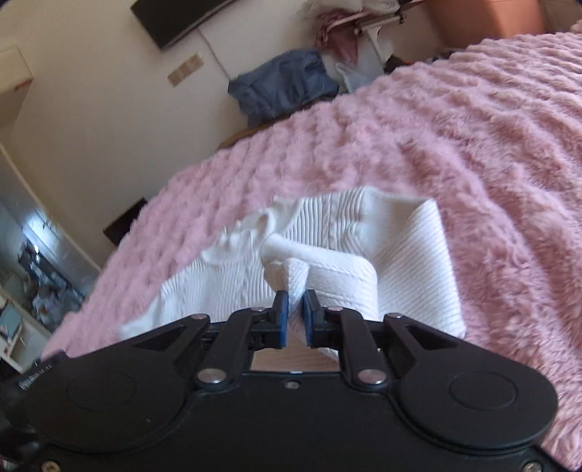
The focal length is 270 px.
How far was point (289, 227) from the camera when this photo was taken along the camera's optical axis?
31.2 cm

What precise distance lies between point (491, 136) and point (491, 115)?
0.05m

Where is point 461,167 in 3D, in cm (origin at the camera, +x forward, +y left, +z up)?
(23.4, -17.3, 7.1)

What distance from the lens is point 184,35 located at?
3.810ft

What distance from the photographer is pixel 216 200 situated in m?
0.53

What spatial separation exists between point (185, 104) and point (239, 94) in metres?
0.49

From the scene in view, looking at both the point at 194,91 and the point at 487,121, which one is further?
the point at 194,91

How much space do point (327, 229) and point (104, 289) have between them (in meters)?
0.54

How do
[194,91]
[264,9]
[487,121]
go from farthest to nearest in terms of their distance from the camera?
1. [194,91]
2. [264,9]
3. [487,121]

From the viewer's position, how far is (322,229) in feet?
0.92

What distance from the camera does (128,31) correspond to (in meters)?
1.12

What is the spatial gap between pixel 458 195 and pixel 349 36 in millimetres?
1414

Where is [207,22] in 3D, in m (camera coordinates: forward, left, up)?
(1.153, 0.501, 1.247)

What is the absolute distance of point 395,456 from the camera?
0.03 meters

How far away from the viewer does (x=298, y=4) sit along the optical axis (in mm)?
1075

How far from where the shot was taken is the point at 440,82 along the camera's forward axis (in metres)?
0.43

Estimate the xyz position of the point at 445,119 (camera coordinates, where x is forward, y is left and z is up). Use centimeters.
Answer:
(31.3, -21.5, 16.4)

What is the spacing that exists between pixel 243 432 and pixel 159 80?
1905 mm

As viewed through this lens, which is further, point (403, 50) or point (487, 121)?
point (403, 50)

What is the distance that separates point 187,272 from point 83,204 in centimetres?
249.0

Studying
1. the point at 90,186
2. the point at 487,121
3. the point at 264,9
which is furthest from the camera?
the point at 90,186

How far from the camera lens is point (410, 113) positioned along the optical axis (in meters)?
0.38
